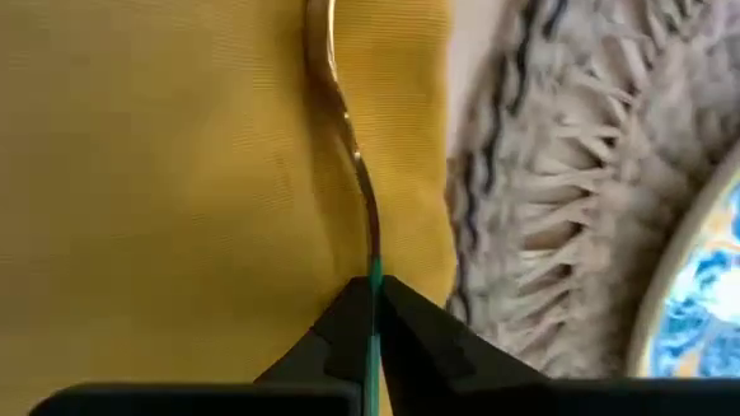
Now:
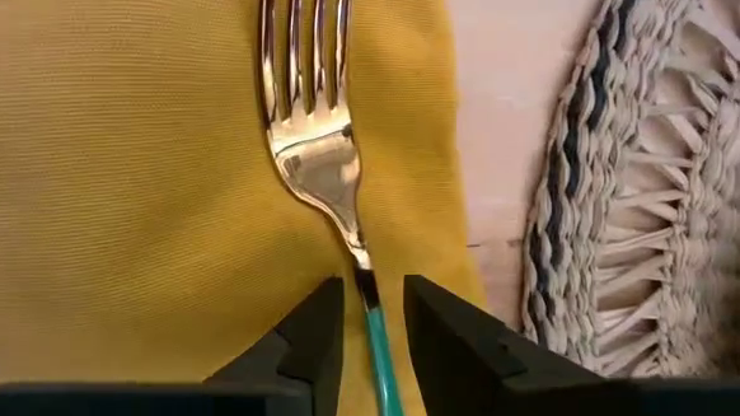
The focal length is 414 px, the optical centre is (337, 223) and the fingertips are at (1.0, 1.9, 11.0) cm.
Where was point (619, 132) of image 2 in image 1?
[573, 49]
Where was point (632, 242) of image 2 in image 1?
[564, 178]
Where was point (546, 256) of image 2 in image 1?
[476, 181]
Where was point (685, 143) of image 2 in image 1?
[631, 76]
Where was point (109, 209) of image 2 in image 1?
out of view
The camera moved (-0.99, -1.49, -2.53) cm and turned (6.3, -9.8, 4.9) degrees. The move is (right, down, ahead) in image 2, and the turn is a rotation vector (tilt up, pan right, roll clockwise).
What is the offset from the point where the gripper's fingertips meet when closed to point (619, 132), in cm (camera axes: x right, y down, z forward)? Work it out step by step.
Match in image 1: (573, 49)
Lens distortion: small
With the camera's turn undone = (573, 49) rotated by (-6.3, 9.8, -4.9) degrees = (648, 60)
Shift in y = 60 - 132 = -72 px
Pixels from centre = 60 - 223 = -163 px
Depth = (focal length · move down - pixels from centre · move ahead) / shift = (414 · (-1.49) - (-163) · (-2.53)) / (-72) = (-616.86 - 412.39) / (-72) = -1029.25 / (-72) = 14.3 cm
Right of the camera ≈ 9.9 cm
Down from the camera ≈ -3.2 cm
From the fingertips = (right, down, depth) - fingertips = (9.9, -3.2, 14.3) - (1.0, 1.9, 11.0) = (8.9, -5.1, 3.3) cm
If I closed now, would that point be between the fingertips? no
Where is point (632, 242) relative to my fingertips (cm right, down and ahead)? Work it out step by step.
Match in image 1: (564, 178)
Lens distortion: small
With the camera's turn undone = (564, 178) rotated by (-6.3, 9.8, -4.9) degrees = (660, 197)
Shift in y = 197 - 242 = -45 px
Pixels from centre = 197 - 223 = -26 px
Depth = (focal length · move down - pixels from centre · move ahead) / shift = (414 · (-1.49) - (-26) · (-2.53)) / (-45) = (-616.86 - 65.78) / (-45) = -682.64 / (-45) = 15.2 cm
Right of the camera ≈ 11.0 cm
Down from the camera ≈ 0.7 cm
From the fingertips = (right, down, depth) - fingertips = (11.0, 0.7, 15.2) - (1.0, 1.9, 11.0) = (10.0, -1.2, 4.2) cm
If I closed now, would that point be between the fingertips? no
